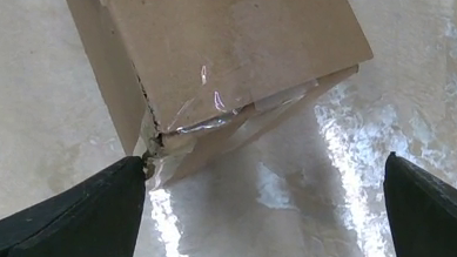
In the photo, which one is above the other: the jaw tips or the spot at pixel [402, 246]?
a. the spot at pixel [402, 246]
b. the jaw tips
b
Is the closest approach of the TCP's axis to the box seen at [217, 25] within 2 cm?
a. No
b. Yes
a
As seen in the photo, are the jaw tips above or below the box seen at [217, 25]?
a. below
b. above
a
